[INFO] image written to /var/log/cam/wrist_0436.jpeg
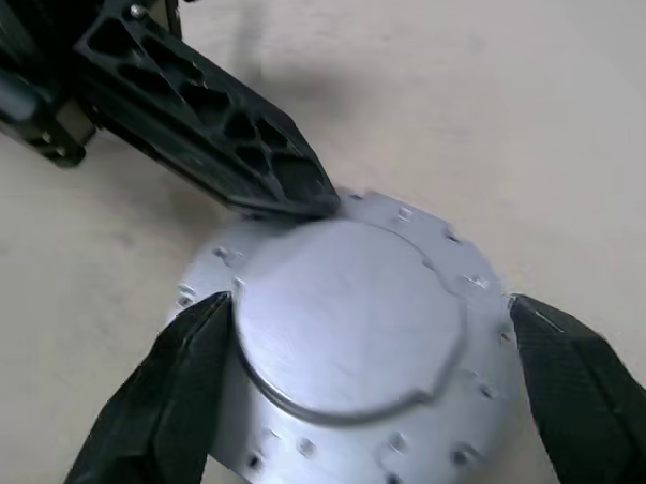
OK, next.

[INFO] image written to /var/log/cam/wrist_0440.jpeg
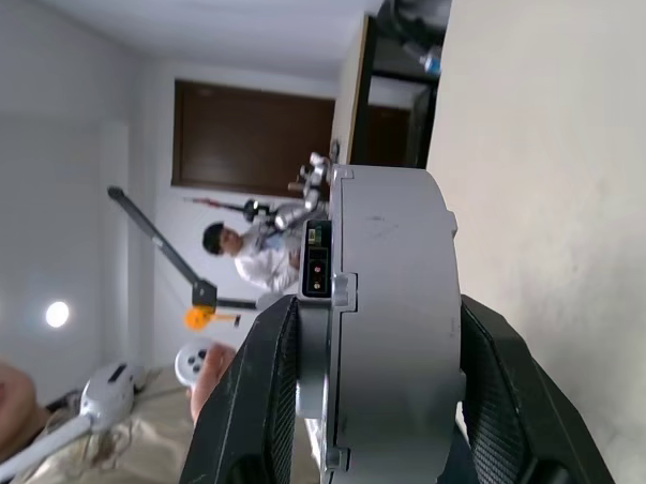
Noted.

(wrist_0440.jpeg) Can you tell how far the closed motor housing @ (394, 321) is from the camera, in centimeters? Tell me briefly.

Along the camera's viewing axis, the closed motor housing @ (394, 321) is 8.0 cm out.

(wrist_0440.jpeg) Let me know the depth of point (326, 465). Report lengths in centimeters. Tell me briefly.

Point (326, 465) appears at a camera distance of 8.2 cm.

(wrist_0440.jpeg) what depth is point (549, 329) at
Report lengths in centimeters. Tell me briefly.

Looking through the camera, point (549, 329) is about 30.9 cm away.

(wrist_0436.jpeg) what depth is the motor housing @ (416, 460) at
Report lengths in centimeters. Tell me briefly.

The distance from the camera to the motor housing @ (416, 460) is 8.1 cm.

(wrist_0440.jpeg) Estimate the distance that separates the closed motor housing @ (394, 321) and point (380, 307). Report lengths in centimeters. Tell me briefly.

Measured point to point, the closed motor housing @ (394, 321) and point (380, 307) are 0.4 cm apart.

